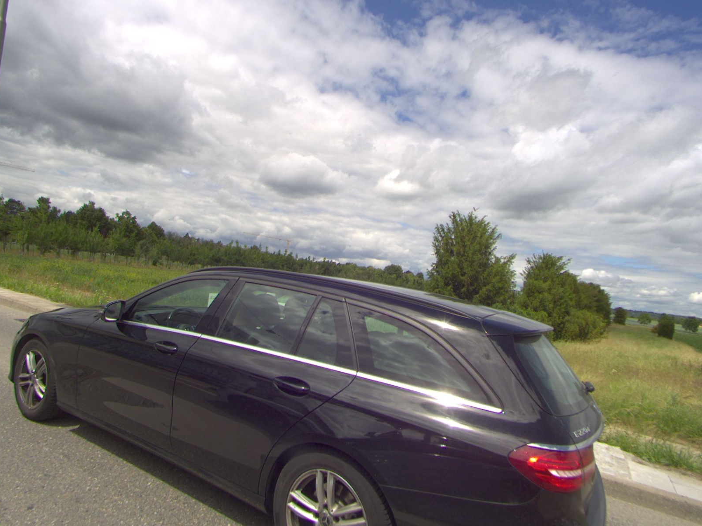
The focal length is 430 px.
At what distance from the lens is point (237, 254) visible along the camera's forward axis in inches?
2868

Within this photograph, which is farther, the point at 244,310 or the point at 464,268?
the point at 464,268

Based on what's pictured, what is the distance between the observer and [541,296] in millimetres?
26622

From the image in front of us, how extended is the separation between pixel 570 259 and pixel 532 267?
2.42m

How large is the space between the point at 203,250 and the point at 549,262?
55.7m

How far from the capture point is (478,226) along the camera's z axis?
1594cm

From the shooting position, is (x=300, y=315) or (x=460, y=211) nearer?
(x=300, y=315)

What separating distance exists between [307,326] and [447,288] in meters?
12.8

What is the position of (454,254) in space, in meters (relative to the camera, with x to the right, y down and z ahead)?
(3.91, -0.28, 16.53)

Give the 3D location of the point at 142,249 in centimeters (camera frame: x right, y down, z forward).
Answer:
(-3196, -195, 6523)

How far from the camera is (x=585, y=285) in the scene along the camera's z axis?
48256 millimetres

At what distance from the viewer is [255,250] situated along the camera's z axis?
76.2 m

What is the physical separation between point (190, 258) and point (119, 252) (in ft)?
35.8

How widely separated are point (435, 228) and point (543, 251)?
16897mm

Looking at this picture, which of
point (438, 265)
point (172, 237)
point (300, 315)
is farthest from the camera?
point (172, 237)

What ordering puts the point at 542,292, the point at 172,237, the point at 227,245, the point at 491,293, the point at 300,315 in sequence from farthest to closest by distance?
1. the point at 227,245
2. the point at 172,237
3. the point at 542,292
4. the point at 491,293
5. the point at 300,315

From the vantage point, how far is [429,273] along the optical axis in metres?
16.7

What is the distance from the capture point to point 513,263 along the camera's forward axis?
54.2ft

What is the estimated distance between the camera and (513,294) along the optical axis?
63.3 ft

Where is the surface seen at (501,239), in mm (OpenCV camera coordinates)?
(5596, -838, 16406)

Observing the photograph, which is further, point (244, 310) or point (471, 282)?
point (471, 282)

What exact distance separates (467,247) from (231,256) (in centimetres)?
6153

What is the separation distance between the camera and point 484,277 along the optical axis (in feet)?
51.8
